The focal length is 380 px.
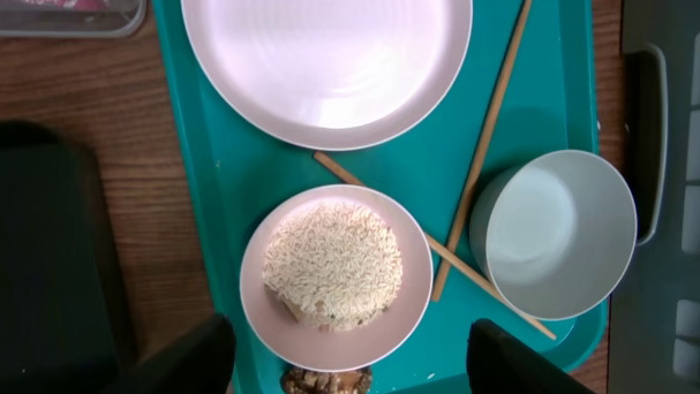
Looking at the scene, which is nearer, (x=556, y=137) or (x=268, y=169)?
(x=268, y=169)

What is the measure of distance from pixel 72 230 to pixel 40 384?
0.351ft

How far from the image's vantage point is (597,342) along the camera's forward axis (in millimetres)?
306

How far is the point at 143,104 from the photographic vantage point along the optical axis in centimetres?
24.5

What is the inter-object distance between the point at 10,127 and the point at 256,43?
0.14 m

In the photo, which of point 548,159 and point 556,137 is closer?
point 548,159

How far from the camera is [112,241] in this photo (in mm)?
246

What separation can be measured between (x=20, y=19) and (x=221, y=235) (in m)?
0.17

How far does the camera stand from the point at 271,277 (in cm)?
25.7

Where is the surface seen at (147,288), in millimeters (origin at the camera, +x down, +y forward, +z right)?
(63, 257, -140)

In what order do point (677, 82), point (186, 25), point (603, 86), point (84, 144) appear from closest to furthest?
point (186, 25)
point (84, 144)
point (677, 82)
point (603, 86)

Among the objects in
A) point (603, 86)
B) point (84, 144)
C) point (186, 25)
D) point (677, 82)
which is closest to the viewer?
point (186, 25)

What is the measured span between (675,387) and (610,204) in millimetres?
150

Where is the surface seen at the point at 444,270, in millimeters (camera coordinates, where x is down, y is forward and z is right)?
(56, 284, 72)

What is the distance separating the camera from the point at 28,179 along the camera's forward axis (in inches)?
9.27

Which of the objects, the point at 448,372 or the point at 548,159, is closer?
the point at 548,159

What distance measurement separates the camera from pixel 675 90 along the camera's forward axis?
26.7 cm

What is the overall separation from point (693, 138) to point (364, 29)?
242 millimetres

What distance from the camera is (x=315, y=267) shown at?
0.847ft

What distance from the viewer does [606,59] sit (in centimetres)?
30.1

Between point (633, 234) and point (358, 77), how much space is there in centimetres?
22.6

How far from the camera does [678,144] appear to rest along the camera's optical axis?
0.875ft

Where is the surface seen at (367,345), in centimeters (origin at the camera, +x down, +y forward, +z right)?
(10.0, 25.1, 1.2)
